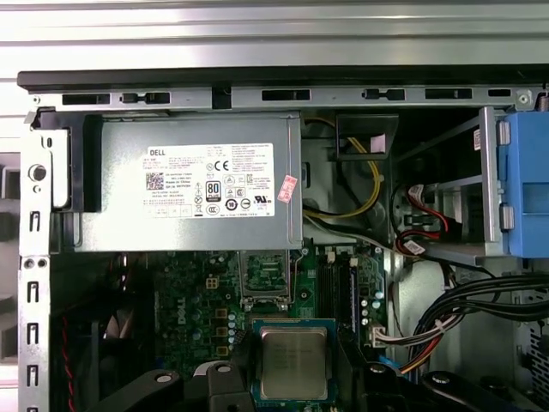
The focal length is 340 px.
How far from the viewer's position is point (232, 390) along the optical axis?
0.10 meters

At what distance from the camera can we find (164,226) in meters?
0.20

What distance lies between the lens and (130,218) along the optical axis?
197mm

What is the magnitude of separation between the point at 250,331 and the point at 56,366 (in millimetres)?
118

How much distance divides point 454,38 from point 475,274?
19.9 centimetres

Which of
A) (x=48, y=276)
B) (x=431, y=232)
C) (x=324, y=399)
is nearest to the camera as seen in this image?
(x=324, y=399)

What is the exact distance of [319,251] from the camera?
336 millimetres

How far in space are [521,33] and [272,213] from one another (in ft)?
0.56

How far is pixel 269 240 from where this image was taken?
0.20 metres

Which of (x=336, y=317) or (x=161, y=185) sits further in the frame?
(x=336, y=317)

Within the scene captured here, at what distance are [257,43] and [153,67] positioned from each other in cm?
5.8

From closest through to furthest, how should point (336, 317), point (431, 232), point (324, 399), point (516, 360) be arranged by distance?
point (324, 399), point (431, 232), point (336, 317), point (516, 360)

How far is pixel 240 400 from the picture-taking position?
0.283 ft

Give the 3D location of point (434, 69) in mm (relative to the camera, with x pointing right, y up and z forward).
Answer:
(88, 78, 185)

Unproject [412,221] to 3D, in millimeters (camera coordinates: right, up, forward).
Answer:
(140, -9, 342)

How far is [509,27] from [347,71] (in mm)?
92

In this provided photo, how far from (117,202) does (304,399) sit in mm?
145

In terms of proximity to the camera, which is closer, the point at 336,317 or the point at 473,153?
the point at 473,153

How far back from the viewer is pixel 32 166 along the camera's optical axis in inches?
7.25

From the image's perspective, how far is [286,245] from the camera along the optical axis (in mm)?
196

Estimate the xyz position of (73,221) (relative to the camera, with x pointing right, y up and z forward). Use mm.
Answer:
(-115, -5, 194)

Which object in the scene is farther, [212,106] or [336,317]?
[336,317]

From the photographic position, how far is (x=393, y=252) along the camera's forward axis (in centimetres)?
33.7
